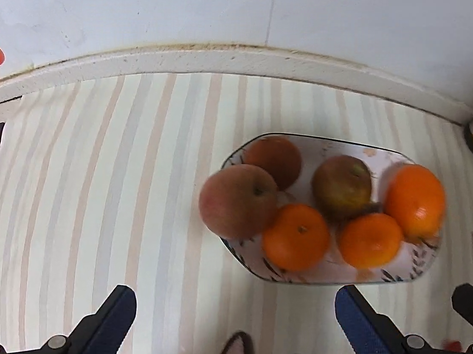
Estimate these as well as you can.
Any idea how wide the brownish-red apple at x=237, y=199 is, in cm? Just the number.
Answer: 6.3
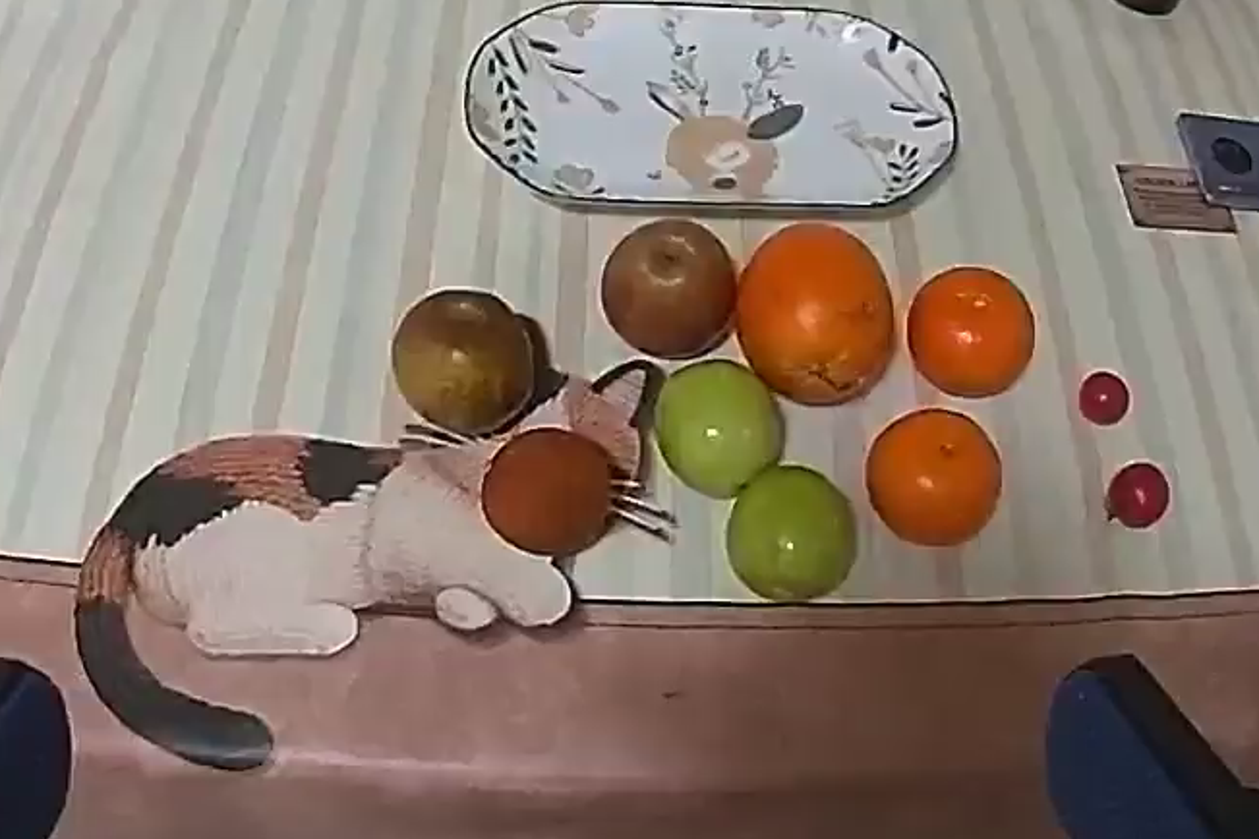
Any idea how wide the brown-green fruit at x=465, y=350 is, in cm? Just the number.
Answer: 6.6
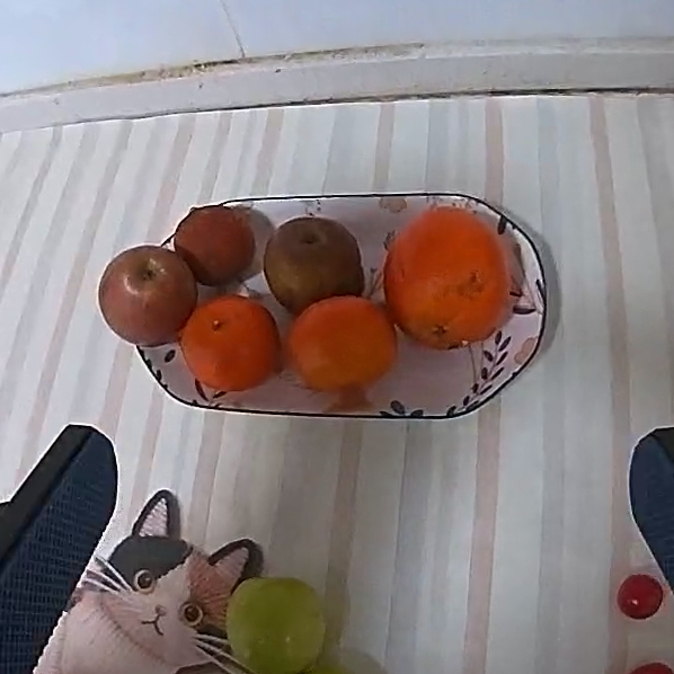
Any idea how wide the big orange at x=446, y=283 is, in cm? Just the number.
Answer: 7.3
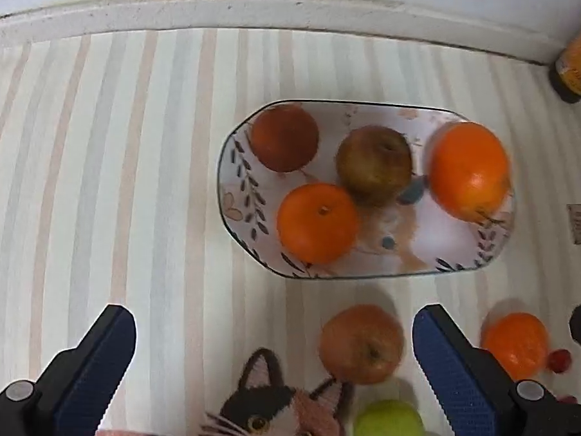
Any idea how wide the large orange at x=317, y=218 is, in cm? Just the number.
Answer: 6.1
